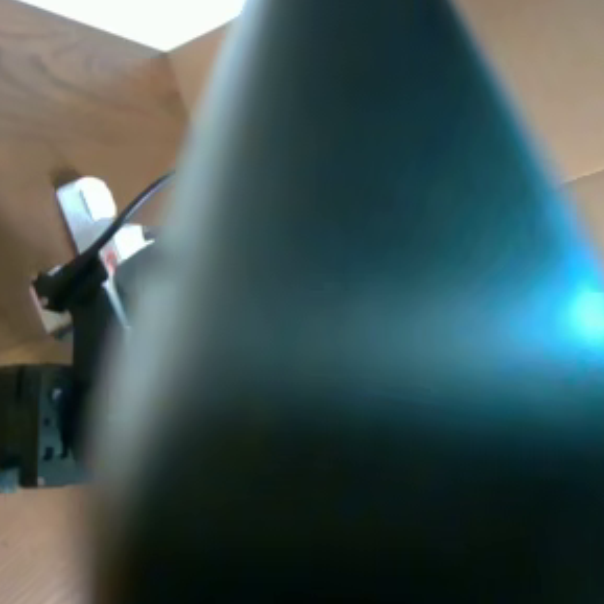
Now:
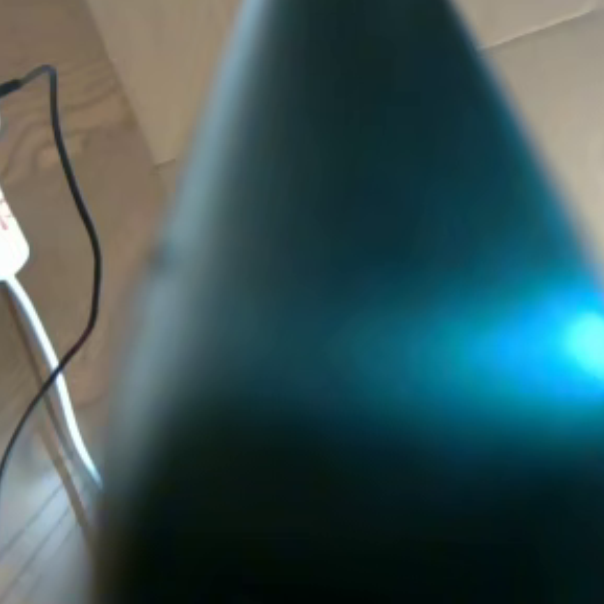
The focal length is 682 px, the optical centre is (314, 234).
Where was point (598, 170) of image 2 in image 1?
out of view
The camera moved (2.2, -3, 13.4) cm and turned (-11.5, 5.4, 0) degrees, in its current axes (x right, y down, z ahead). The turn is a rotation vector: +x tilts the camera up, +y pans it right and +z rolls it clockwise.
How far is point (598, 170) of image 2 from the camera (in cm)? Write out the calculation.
In image 1: out of view, so can't triangulate
Depth ≈ 84.5 cm
